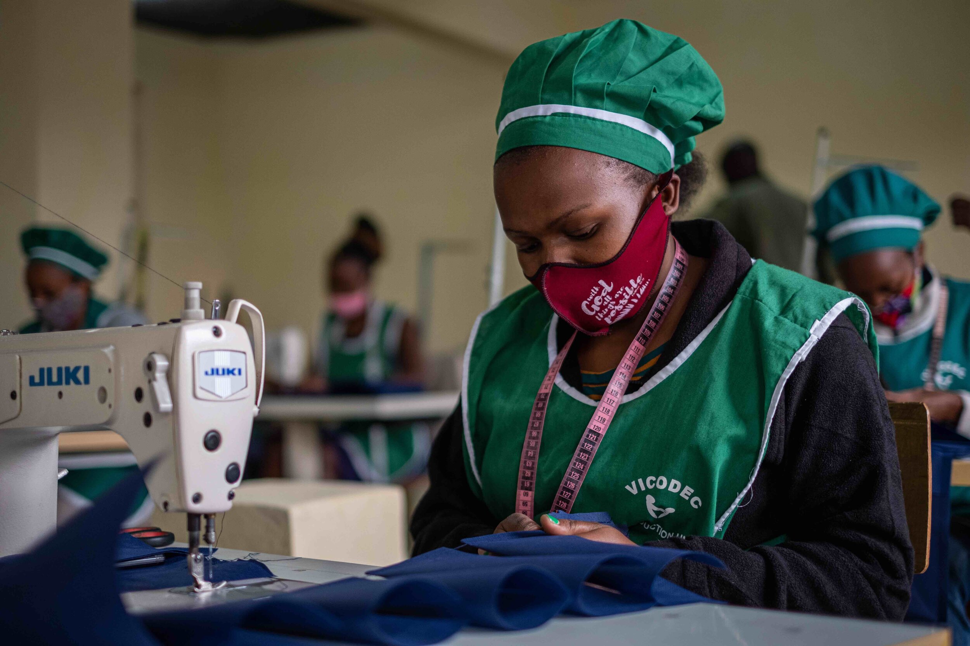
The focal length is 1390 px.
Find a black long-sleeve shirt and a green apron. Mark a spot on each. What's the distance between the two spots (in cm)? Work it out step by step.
Black long-sleeve shirt: pixel (792, 479), depth ≈ 134.1 cm
Green apron: pixel (654, 423), depth ≈ 139.2 cm
Offset in the image plane ≈ 13.7 cm
Depth offset = 139.2 - 134.1 = 5.1 cm
Distance = √(offset in the image plane² + depth offset²) = √(13.7² + 5.1²) = 14.6 cm
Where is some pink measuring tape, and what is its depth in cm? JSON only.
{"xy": [602, 408], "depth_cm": 142.6}
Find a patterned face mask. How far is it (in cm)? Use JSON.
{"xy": [610, 276], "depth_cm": 143.0}
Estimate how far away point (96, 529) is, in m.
0.978
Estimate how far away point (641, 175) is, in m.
1.440
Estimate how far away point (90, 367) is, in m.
1.244
